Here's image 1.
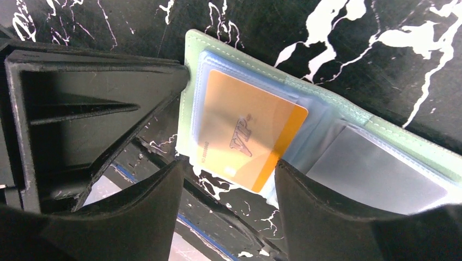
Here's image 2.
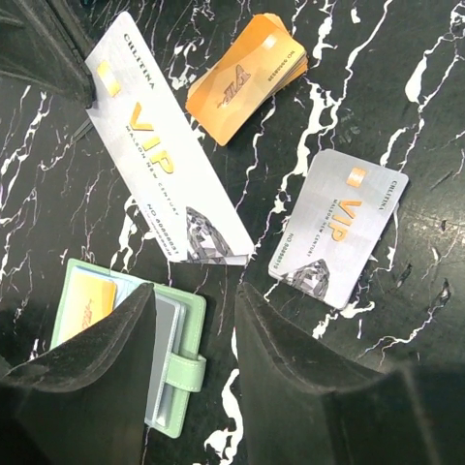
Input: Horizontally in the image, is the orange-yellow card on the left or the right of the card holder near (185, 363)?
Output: right
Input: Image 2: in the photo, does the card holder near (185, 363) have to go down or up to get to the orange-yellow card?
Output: up
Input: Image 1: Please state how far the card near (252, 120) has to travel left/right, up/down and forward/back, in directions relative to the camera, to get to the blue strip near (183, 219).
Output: left by 0.073 m / down by 0.118 m / forward by 0.161 m
